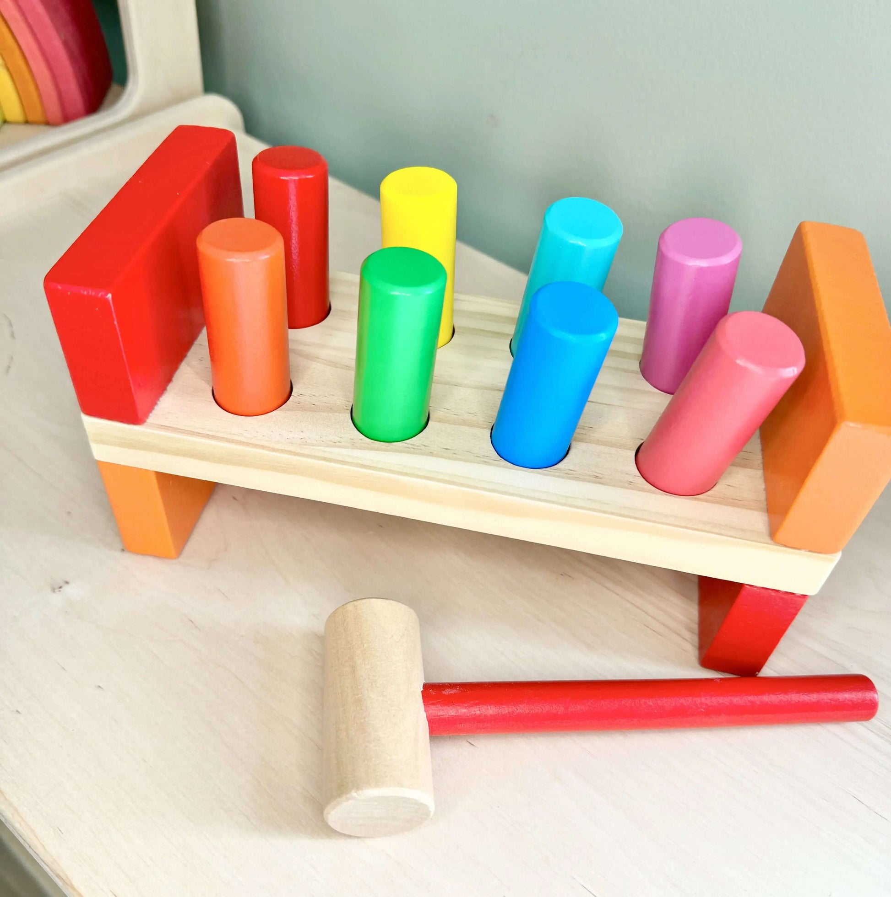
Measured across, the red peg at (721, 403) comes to 1.0 inches.
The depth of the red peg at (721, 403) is 14.0 inches.
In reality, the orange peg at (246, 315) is 1.0 inches wide.
